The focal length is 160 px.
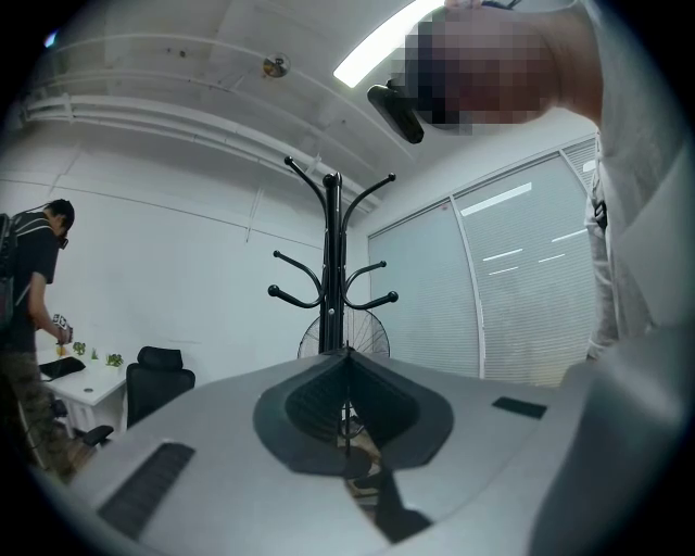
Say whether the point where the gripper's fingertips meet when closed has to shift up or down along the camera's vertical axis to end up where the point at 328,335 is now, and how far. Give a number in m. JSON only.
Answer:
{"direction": "down", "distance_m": 0.067}

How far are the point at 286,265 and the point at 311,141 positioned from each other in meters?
1.671

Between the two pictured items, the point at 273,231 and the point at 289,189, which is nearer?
the point at 273,231

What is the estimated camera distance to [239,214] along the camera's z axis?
54.50 inches

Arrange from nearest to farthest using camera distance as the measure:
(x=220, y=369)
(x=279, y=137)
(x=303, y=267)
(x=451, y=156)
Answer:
(x=303, y=267)
(x=220, y=369)
(x=451, y=156)
(x=279, y=137)

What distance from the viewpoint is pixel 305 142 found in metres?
1.748

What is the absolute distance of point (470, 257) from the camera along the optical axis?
1102 millimetres

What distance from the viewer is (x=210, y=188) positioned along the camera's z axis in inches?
47.94

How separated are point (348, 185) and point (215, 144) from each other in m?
1.366

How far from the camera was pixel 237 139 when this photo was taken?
101.7 cm

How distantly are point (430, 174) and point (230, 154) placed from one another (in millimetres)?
2245

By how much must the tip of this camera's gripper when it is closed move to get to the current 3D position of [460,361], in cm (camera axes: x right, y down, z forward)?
(86.7, 59.7, 91.2)

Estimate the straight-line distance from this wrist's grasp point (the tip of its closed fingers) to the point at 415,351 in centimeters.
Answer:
148.0

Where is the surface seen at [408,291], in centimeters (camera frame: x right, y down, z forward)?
(59.1, 14.5, 149.1)

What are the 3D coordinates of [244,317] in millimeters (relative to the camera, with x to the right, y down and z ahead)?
(-869, 355, 1253)

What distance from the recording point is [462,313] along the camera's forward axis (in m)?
1.098

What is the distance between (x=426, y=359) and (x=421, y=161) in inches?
83.62

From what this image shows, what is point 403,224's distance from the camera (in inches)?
65.80

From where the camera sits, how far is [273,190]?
5.444 feet

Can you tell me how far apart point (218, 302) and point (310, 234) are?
3.889 ft

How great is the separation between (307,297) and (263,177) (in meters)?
1.463

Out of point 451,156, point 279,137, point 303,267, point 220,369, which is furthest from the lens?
point 279,137

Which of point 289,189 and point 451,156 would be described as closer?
point 451,156

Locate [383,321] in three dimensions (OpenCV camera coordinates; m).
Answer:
(0.385, 0.471, 1.628)

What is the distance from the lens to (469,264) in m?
1.101

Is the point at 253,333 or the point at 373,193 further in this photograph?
the point at 373,193

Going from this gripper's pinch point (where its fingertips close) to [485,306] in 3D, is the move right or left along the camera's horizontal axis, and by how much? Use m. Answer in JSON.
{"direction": "right", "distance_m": 1.005}
